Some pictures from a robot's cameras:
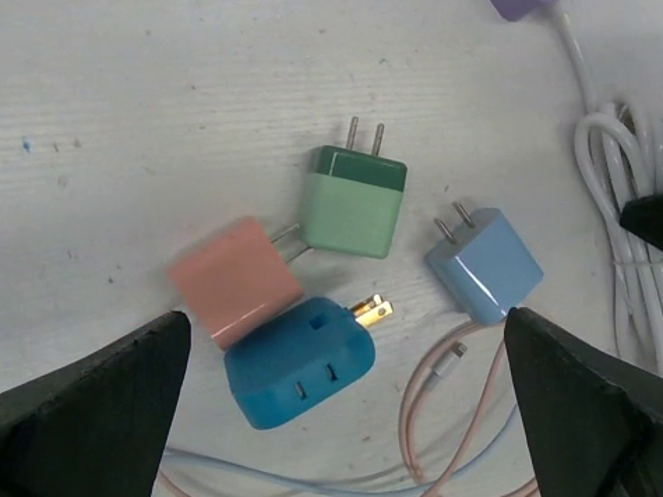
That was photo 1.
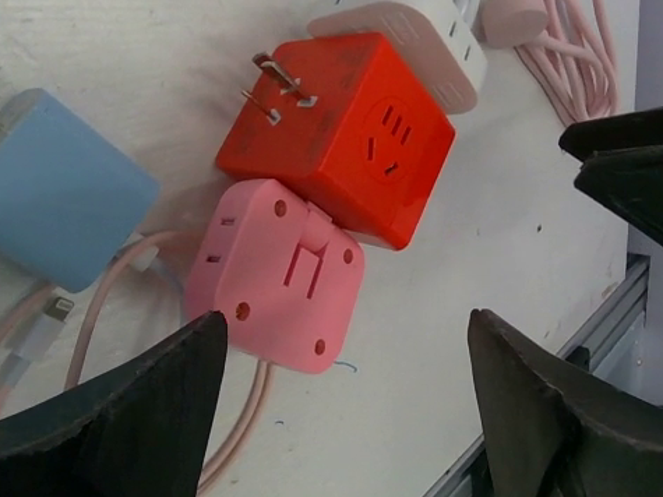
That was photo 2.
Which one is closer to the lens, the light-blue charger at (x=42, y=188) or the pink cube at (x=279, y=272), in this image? light-blue charger
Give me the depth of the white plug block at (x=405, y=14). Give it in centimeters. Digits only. 18
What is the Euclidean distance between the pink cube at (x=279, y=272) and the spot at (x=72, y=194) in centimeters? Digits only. 6
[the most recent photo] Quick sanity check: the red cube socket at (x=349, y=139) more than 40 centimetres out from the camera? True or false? False
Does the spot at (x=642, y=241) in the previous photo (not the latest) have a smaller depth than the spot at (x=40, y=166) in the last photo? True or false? False
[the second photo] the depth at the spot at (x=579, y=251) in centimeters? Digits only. 49
